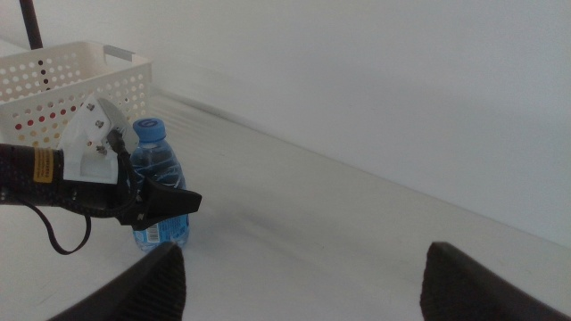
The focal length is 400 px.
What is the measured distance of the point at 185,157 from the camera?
694 mm

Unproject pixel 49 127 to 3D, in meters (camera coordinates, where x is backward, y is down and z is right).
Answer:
(-0.560, -0.046, -0.326)

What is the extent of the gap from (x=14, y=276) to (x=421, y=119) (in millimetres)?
557

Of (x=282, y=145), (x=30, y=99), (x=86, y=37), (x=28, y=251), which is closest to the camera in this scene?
(x=28, y=251)

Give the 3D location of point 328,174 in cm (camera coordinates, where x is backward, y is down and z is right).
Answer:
(-67.7, 2.3, 7.3)

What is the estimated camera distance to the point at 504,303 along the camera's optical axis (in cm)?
8.1

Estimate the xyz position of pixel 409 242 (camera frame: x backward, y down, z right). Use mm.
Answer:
(-542, 109, 165)

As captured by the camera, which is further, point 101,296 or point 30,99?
point 30,99

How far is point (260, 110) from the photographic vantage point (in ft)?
2.539

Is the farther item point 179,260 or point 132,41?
point 132,41

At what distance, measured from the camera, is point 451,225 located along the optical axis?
579mm

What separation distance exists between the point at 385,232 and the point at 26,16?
720 mm

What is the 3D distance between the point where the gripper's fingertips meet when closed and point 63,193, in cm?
32.8

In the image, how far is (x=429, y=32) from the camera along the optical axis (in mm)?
539

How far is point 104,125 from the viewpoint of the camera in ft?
1.237

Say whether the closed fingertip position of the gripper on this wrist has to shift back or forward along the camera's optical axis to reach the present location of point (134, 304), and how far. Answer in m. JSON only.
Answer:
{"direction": "back", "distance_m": 0.035}

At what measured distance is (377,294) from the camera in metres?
0.461

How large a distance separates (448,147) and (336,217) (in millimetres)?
194

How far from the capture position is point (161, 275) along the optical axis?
0.319ft

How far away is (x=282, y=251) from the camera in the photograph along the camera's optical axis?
51.1 cm

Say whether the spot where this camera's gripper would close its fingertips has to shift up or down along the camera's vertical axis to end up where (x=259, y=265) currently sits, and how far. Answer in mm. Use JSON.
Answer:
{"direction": "down", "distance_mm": 95}

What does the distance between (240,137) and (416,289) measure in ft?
1.402

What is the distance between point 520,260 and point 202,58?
634 mm

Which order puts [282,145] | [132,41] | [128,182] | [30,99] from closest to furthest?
[128,182] < [30,99] < [282,145] < [132,41]

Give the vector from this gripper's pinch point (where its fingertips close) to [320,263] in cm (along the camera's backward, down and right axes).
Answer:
(-37.9, 9.5, 3.7)

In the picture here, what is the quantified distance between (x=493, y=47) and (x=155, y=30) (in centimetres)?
63.6
